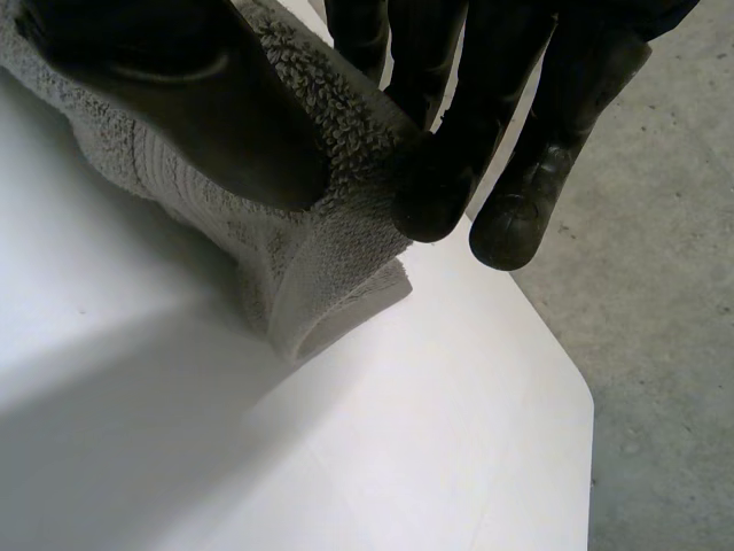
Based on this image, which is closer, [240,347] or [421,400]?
[240,347]

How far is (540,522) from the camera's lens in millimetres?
381

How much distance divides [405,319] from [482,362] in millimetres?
118

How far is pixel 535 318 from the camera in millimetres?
675

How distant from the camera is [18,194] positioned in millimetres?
217

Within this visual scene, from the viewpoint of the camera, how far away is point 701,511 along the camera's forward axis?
2.202ft

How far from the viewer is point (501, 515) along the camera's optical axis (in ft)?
1.135

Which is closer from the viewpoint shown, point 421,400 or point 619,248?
point 421,400

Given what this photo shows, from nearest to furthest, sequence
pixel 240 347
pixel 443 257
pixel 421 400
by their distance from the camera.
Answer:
1. pixel 240 347
2. pixel 421 400
3. pixel 443 257

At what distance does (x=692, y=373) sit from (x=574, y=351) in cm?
15.5

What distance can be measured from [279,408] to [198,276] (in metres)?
0.091

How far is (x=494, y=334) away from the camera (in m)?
0.530

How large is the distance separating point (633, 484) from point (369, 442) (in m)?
0.636

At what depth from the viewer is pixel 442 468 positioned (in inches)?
12.88

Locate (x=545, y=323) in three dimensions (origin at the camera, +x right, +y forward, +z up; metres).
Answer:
(0.288, 0.711, -0.081)

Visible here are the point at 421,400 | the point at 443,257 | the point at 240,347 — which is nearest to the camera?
the point at 240,347

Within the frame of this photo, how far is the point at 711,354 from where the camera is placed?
61.8 cm

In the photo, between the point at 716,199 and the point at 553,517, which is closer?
the point at 553,517

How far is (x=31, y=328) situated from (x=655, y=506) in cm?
85.7

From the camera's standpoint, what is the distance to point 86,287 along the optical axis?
0.711 feet

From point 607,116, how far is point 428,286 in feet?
1.209

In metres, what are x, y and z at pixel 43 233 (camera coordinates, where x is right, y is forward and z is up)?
(-0.154, 0.216, 0.018)

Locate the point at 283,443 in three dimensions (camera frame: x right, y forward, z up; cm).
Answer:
(-4.3, 24.7, -9.4)
